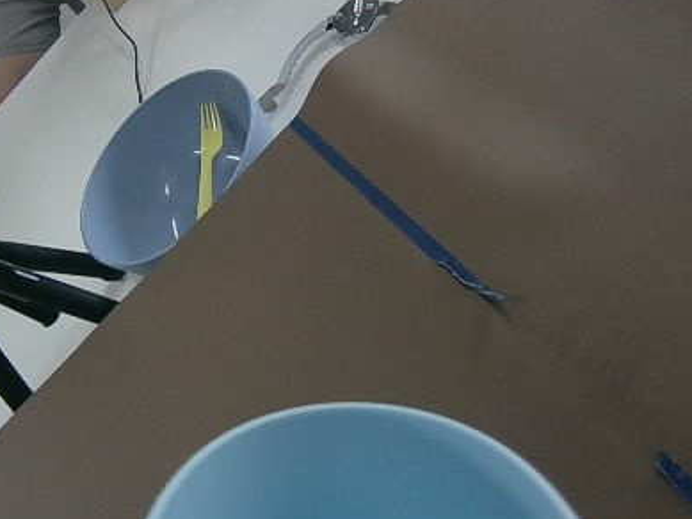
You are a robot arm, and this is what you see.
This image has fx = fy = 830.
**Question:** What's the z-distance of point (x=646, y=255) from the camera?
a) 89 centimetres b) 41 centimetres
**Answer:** b) 41 centimetres

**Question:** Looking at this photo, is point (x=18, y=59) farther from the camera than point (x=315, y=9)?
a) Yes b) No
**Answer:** a) Yes

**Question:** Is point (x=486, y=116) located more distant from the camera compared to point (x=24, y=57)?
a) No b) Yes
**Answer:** a) No

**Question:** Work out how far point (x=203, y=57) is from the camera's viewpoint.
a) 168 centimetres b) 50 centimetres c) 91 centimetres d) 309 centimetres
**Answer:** c) 91 centimetres

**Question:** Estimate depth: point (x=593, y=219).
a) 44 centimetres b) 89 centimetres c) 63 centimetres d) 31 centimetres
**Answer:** a) 44 centimetres

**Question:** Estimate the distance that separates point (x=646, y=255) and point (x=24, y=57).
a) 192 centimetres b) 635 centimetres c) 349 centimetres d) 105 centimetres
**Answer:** d) 105 centimetres

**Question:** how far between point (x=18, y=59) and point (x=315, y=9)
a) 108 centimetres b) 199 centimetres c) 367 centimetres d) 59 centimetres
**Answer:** d) 59 centimetres

